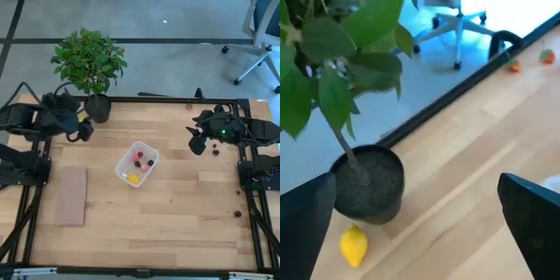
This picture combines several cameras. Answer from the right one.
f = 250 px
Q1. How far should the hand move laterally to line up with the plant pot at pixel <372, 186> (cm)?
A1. left: 3.6 cm

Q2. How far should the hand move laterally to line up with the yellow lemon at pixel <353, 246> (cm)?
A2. left: 6.7 cm

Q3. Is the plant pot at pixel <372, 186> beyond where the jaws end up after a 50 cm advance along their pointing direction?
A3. nope

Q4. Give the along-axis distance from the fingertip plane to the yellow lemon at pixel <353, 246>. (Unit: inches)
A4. 8.8 in

